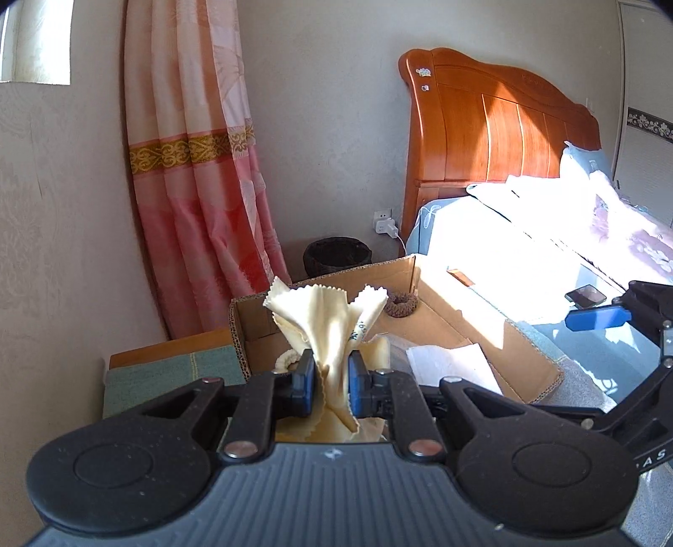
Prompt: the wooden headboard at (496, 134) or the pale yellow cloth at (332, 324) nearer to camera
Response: pale yellow cloth

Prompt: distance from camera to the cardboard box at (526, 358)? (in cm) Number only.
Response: 25.9

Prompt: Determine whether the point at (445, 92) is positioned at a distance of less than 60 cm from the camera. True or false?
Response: false

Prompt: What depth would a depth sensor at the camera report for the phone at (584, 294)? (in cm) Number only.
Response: 61.9

